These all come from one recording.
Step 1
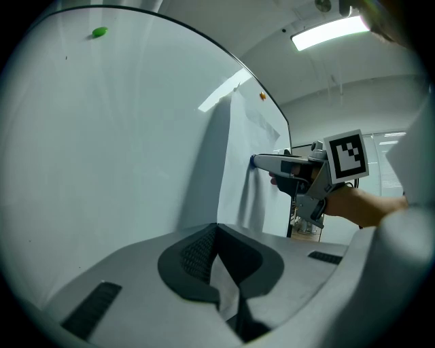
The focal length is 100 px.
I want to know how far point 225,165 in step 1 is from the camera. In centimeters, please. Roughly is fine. approximately 16 cm
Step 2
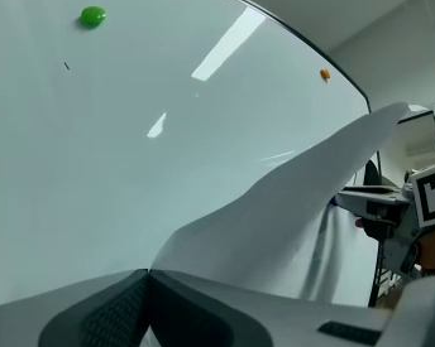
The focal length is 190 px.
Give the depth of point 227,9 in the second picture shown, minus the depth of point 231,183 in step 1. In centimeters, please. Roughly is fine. 11 cm
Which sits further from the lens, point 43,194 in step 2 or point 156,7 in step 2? point 156,7 in step 2
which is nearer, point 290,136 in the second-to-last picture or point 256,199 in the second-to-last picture point 256,199 in the second-to-last picture
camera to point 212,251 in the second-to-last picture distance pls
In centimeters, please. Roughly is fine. approximately 9 cm
